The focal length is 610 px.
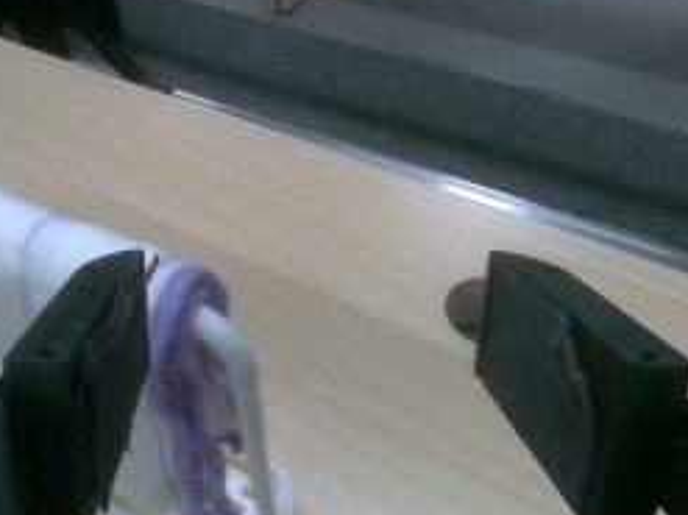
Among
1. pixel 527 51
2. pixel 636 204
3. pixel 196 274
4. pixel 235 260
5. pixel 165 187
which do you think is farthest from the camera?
pixel 527 51

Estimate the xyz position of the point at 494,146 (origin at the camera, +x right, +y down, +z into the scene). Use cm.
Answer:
(32.9, -25.0, 140.8)

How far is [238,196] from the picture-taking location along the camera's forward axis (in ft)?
1.411

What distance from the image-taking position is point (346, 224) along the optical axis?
41.8 cm

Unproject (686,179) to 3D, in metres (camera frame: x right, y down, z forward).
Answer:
(0.702, -0.163, 1.363)

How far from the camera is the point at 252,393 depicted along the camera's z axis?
0.160 m

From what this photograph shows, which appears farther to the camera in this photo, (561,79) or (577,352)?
(561,79)

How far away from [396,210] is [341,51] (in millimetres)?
1288

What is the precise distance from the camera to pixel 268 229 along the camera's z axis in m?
0.411

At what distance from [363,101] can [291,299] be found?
1.189m

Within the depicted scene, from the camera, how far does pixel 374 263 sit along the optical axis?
39.8 centimetres

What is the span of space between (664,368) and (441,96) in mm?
1509

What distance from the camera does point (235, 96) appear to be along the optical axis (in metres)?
1.494

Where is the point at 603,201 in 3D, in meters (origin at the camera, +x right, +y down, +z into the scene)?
(0.521, -0.115, 1.319)

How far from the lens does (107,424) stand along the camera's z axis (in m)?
0.073

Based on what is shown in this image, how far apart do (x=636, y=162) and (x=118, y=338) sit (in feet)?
4.854

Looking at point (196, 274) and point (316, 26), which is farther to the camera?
point (316, 26)

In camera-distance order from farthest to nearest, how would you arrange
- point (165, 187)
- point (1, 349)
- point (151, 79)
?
point (151, 79) > point (165, 187) > point (1, 349)

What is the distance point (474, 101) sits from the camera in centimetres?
150.1

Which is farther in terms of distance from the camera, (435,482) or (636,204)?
(636,204)

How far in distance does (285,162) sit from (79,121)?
18.1 centimetres

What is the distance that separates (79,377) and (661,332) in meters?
0.375

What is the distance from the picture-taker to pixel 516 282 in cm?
9.5
